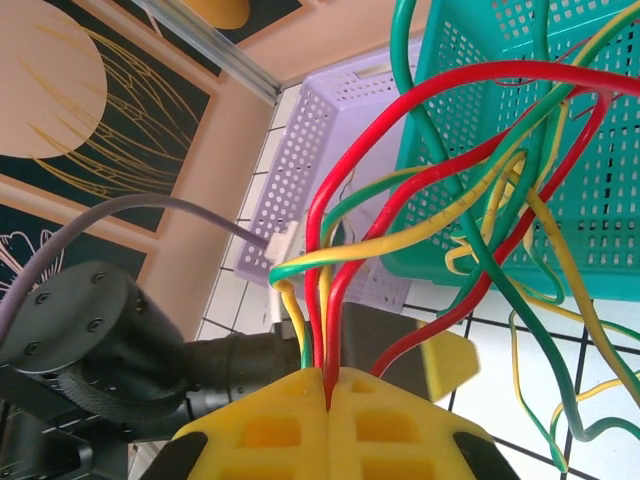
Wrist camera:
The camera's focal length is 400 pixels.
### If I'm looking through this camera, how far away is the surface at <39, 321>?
about 172 millimetres

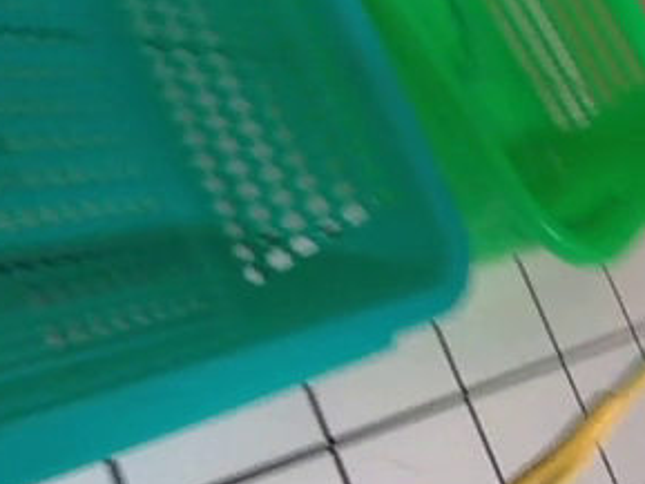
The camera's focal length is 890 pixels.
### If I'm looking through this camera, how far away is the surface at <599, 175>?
about 574 millimetres

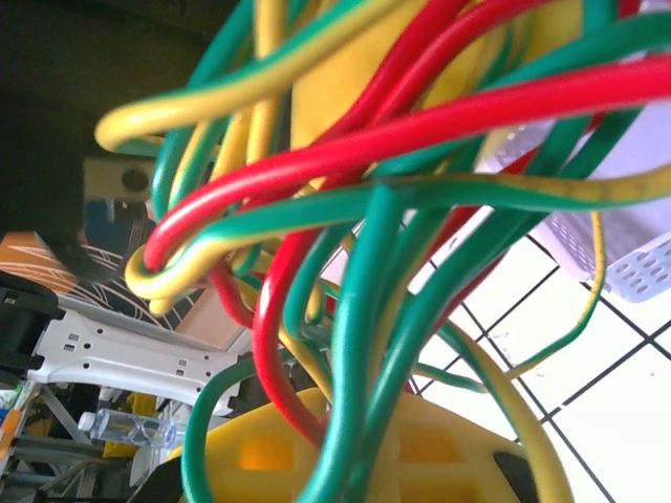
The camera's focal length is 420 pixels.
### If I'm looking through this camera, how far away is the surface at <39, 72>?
about 75 millimetres

